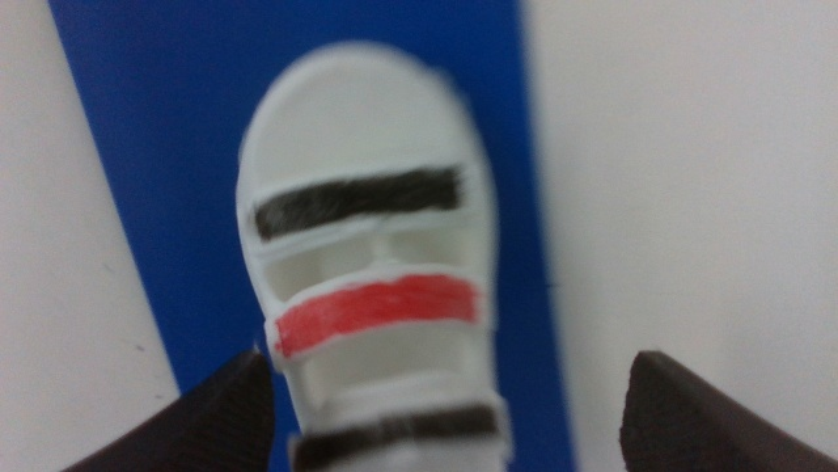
finger-to-shoe near (368, 249) gap (cm): 3
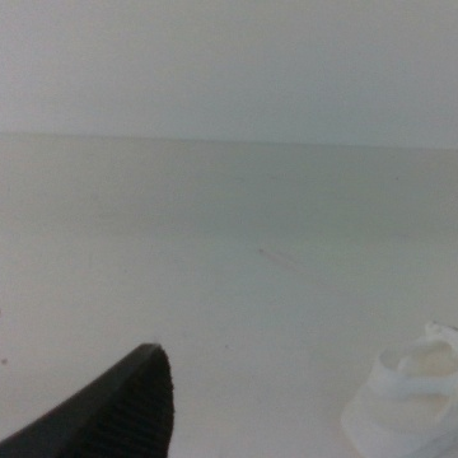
finger-to-shoe near (444, 389) gap (cm): 18
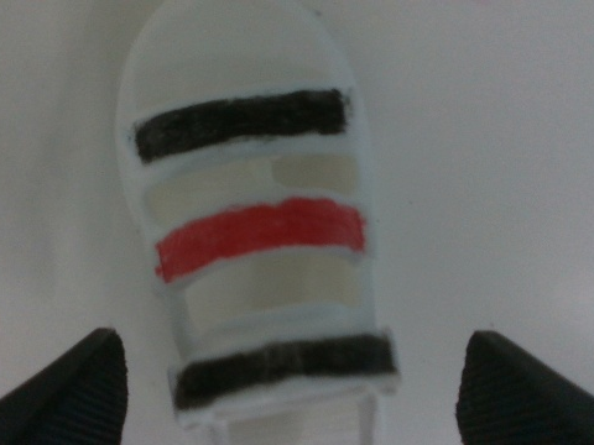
finger-to-shoe near (254, 235) gap (cm): 4
